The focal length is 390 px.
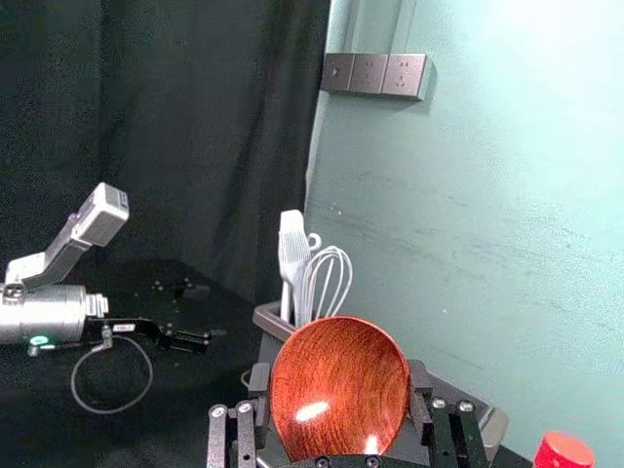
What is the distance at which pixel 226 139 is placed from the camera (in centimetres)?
88.9

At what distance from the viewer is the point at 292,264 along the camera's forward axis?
366mm

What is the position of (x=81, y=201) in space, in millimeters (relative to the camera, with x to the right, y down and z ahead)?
(-447, -66, 741)

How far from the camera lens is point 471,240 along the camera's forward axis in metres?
0.788

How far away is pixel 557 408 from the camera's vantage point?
0.714 metres

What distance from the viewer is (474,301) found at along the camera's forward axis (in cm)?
79.3

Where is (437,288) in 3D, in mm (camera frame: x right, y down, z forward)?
(275, 116, 839)

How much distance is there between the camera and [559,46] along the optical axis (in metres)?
0.673

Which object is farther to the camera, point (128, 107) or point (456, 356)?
point (456, 356)

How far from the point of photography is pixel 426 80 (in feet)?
2.640

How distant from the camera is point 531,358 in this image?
73.5 cm

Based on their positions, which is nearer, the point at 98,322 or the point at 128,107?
the point at 98,322

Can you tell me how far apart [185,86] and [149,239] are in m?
0.346

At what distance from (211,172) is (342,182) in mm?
322

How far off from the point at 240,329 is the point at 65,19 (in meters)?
0.598

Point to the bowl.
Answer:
[338,391]

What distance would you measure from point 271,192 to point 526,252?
23.18 inches

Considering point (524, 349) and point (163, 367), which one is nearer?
point (163, 367)
